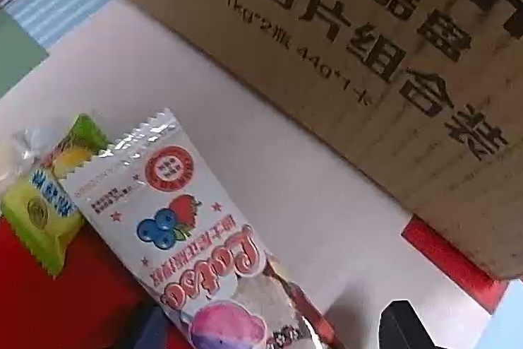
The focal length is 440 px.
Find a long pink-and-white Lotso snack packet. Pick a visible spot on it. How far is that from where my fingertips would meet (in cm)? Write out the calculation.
Where the fingertips would meet: at (276, 311), depth ≈ 12.9 cm
Long pink-and-white Lotso snack packet: at (150, 193), depth ≈ 11.8 cm
Ahead = object depth − fingertip depth = 11.8 − 12.9 = -1.1 cm
Right of the fingertips ≈ -3.5 cm
Down from the fingertips ≈ -3.6 cm
Straight-line distance = √(ahead² + right² + down²) = √((-1.1)² + (-3.5)² + (-3.6)²) = 5.1 cm
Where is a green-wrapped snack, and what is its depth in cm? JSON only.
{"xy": [37, 206], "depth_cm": 11.8}
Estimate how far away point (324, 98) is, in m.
0.124
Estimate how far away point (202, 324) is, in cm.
11.1
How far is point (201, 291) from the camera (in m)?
0.113
